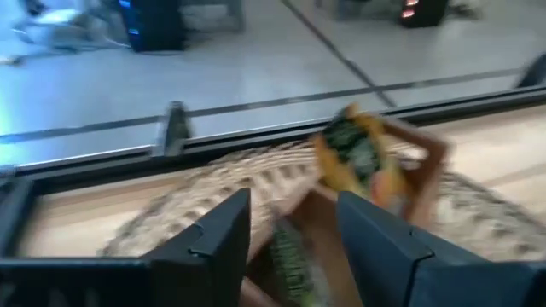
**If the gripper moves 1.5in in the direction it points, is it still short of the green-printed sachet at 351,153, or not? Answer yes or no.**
Yes

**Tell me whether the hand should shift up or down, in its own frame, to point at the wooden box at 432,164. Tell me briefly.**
The gripper should go down.

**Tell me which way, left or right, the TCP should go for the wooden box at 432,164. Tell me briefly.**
Confirmed: right.

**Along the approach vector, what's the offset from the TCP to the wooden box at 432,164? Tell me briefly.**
Estimated 3.7in.

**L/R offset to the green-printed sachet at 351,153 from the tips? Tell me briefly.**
That's 1.7in to the right.

